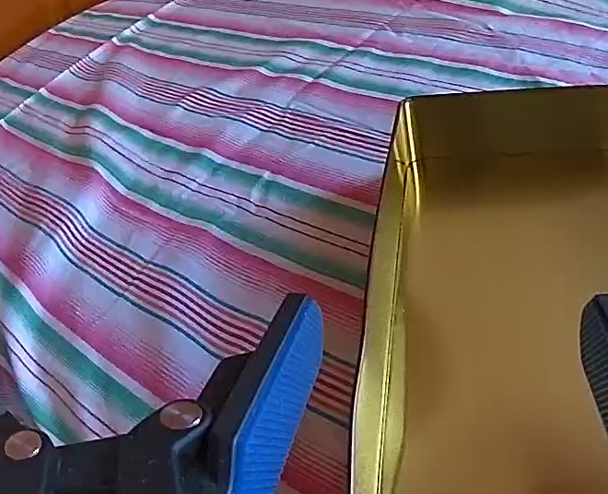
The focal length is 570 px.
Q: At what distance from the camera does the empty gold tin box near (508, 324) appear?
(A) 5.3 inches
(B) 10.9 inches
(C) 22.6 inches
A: B
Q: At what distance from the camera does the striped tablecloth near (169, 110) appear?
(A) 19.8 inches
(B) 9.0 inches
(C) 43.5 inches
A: A
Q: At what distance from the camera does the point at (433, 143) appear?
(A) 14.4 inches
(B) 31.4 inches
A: A
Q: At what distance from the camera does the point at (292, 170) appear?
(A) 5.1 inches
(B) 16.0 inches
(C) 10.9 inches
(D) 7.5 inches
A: B
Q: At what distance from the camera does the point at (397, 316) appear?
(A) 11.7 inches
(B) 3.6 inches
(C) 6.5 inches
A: A
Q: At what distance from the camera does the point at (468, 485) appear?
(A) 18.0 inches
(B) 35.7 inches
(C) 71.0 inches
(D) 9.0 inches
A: D
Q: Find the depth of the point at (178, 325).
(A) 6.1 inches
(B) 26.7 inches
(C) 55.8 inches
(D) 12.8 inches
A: D
